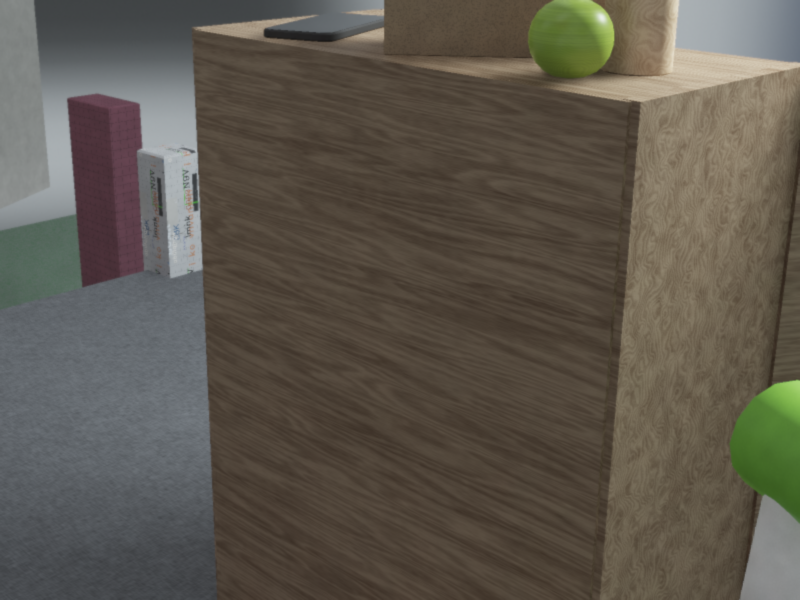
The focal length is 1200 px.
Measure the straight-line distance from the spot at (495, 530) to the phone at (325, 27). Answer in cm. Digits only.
48

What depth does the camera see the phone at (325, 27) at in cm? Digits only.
110

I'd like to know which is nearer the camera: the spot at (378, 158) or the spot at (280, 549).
spot at (378, 158)

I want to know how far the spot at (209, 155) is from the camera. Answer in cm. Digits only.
117

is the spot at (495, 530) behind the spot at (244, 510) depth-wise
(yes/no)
No

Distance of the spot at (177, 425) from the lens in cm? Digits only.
180

